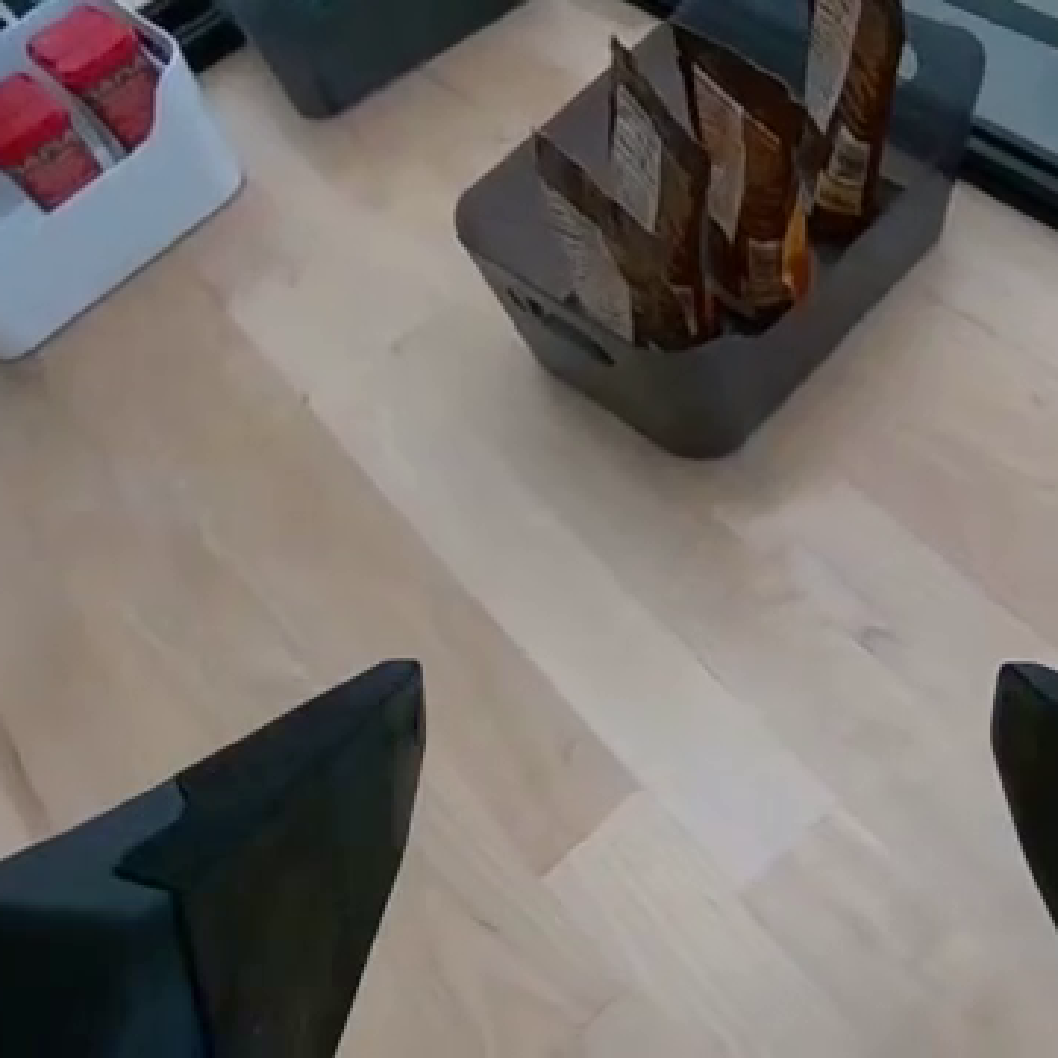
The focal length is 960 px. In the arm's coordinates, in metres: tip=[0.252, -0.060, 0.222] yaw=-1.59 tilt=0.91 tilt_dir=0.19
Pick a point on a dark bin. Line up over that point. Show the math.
Dark bin: pixel (689, 386)
Going straight down, the gripper lands at: (838, 942)
Gap right in the image: about -0.030 m
Gap up in the image: about 0.181 m
Image right, in the arm's axes = (cos(yaw), sin(yaw)) = (cos(-1.59), sin(-1.59)) = (-0.019, -1.000)
Image up, in the arm's axes = (-sin(yaw), cos(yaw)) = (1.000, -0.019)
Move = gap right * image right + gap up * image up = -0.030 * (-0.019, -1.000) + 0.181 * (1.000, -0.019) = (0.182, 0.027) m
Goal = tip + move = (0.252, -0.060) + (0.182, 0.027) = (0.434, -0.033) m
Distance to move = sqrt(0.182^2 + 0.027^2) = 0.184 m
Lined up to begin with (within 0.02 m)? 0.184 >= 0.02, so no
